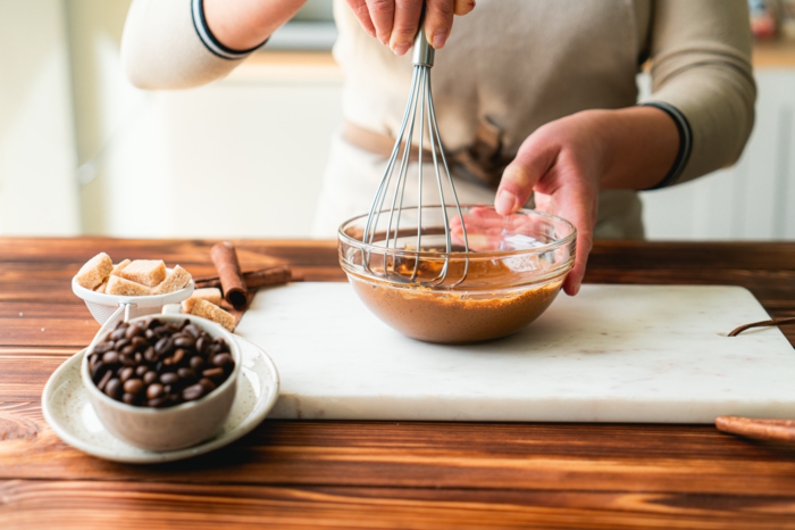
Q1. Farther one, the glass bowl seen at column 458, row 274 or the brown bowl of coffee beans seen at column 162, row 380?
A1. The more distant is the glass bowl.

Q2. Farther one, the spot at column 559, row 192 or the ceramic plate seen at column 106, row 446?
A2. The more distant is the spot at column 559, row 192.

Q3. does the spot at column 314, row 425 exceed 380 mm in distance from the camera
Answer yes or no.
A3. Yes.

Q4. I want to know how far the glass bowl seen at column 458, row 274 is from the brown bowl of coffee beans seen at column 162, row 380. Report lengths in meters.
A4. About 0.294 m.

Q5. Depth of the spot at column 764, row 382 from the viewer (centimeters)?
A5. It's 77.7 cm away.

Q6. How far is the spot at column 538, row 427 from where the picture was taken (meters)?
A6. The depth is 0.739 m.

